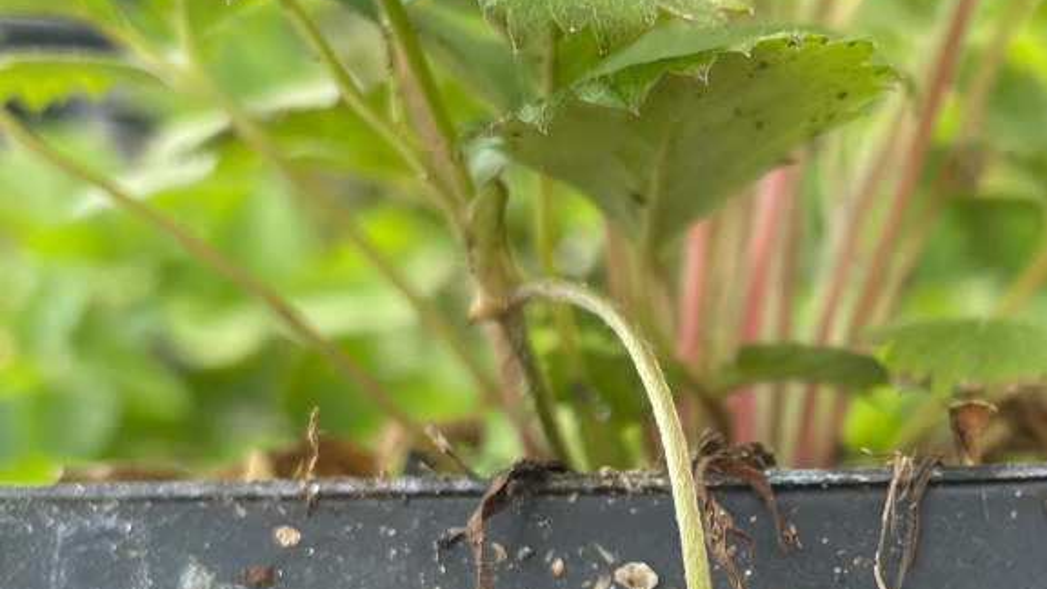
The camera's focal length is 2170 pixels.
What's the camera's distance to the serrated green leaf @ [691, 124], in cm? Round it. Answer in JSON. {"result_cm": 13}
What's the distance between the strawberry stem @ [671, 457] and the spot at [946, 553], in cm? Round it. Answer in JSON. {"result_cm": 2}
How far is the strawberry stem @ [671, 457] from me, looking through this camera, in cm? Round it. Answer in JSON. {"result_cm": 11}
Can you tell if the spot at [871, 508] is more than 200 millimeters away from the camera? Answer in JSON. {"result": false}
